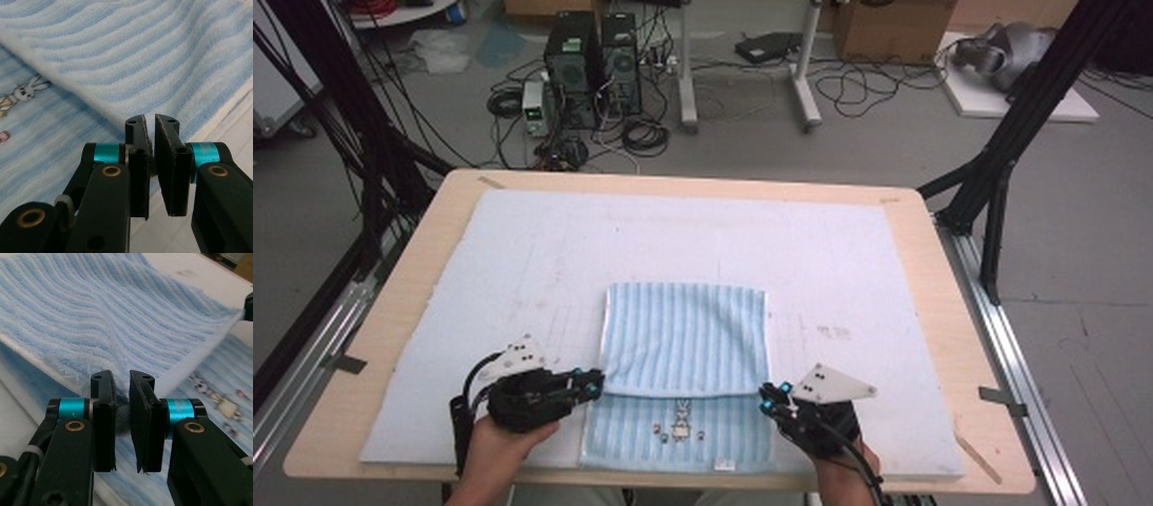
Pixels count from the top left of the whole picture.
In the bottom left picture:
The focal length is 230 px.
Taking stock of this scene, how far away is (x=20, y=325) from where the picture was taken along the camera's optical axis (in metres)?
0.172

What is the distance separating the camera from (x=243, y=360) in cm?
27.5

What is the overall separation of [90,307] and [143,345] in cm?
6.3

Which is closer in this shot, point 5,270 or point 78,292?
point 5,270

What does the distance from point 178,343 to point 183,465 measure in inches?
7.02

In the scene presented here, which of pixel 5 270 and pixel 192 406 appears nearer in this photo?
pixel 192 406

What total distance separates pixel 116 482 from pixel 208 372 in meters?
0.149

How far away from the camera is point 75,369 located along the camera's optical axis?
14.2 cm

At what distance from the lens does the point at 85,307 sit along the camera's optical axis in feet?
0.699

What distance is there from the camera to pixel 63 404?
83 millimetres

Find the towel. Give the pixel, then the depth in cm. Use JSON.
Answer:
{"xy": [85, 311], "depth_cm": 20.8}

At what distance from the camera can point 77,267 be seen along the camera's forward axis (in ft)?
0.830

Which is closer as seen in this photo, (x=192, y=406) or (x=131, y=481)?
(x=192, y=406)

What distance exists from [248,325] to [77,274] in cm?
25.6

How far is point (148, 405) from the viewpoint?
80 millimetres

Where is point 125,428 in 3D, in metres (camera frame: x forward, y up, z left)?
(0.104, -0.022, 0.001)

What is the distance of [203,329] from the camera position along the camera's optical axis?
26.0cm

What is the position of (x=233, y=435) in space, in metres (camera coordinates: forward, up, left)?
(0.188, -0.044, -0.082)
